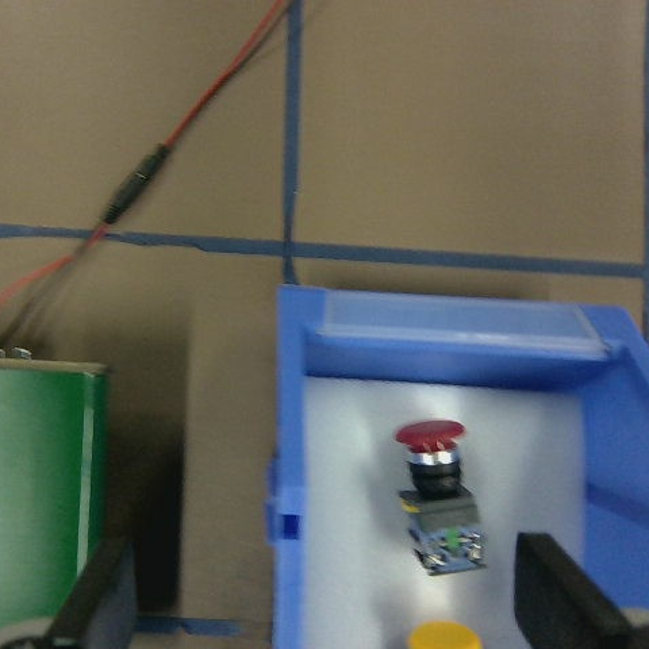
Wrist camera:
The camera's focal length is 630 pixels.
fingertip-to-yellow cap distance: 24.3 cm
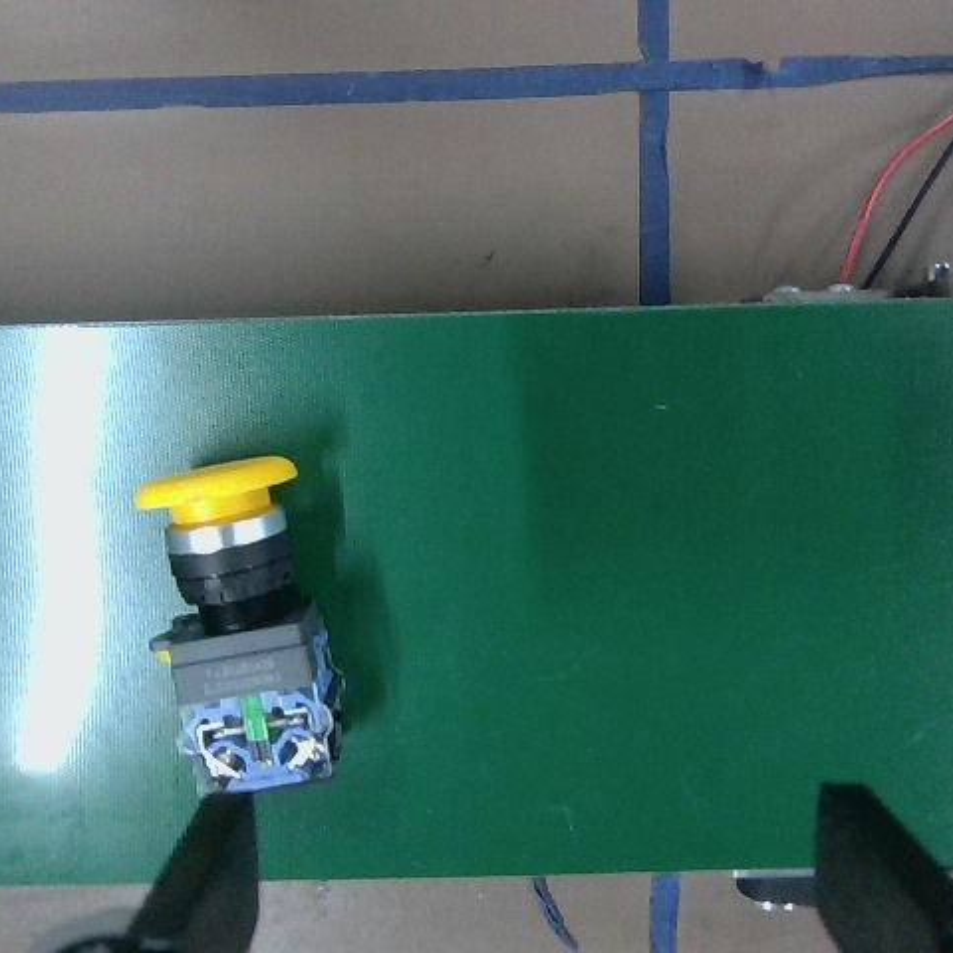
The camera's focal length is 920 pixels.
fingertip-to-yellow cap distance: 10.4 cm
